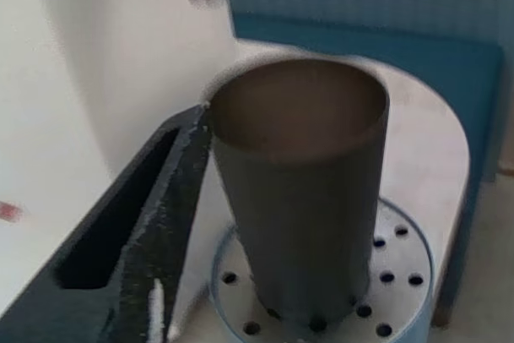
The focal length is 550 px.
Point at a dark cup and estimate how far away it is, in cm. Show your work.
Position in the image: (299, 111)
Edge pixels: (275, 313), (305, 59)
Apparent span = sqrt((305 - 275)**2 + (313 - 59)**2) = 256 px
Physical span ~ 13.7 cm
Depth = focal length * physical span / apparent span = 550 * 13.7 / 256 = 29.4 cm
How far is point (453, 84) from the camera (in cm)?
110.6
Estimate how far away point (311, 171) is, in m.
0.232
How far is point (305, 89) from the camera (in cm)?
27.6
